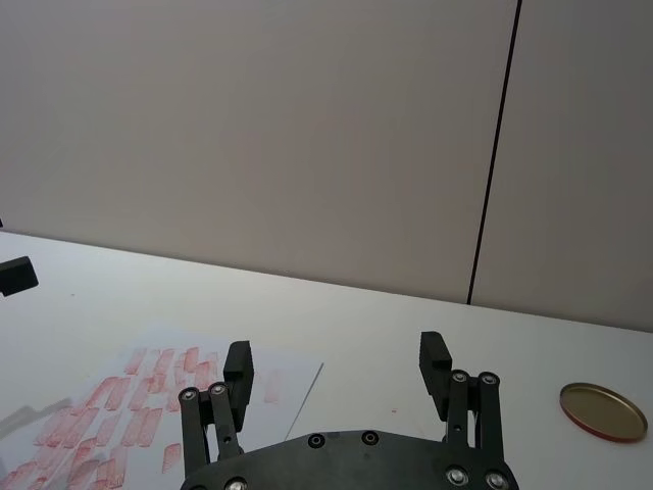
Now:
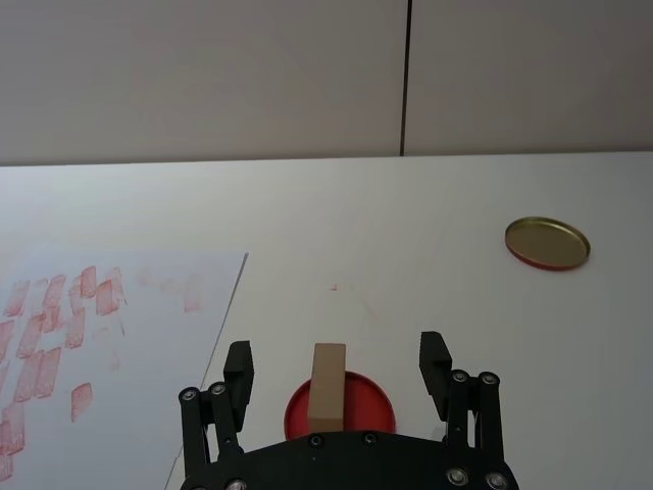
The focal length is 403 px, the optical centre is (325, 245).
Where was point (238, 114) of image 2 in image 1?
[334, 246]
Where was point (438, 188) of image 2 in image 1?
[499, 339]
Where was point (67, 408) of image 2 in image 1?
[159, 461]
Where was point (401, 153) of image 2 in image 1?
[468, 302]
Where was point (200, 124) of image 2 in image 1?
[302, 248]
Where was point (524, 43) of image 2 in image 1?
[586, 230]
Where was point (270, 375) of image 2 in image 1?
hidden
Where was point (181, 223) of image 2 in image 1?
[272, 326]
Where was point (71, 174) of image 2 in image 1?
[191, 268]
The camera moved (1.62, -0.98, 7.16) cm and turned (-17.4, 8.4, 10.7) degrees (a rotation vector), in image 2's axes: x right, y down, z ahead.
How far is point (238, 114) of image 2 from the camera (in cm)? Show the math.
Match in image 1: (334, 246)
Lens distortion: small
With the camera's turn undone = (334, 246) rotated by (17.4, -8.4, -10.7) degrees = (262, 124)
Shift in x = 262 - 238 = 24 px
Pixels from centre = 262 - 325 = -63 px
Depth = (focal length * move right - pixels from centre * move ahead) / shift = (403 * 1.62 - (-63) * 7.16) / 24 = (652.86 - (-451.08)) / 24 = 1103.94 / 24 = 46.0 cm
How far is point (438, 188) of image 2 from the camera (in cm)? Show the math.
Match in image 1: (499, 339)
Lens distortion: small
With the camera's turn undone = (499, 339) rotated by (17.4, -8.4, -10.7) degrees = (433, 187)
Shift in x = 433 - 438 = -5 px, too small to triangulate
Estimated depth: about 40.4 cm
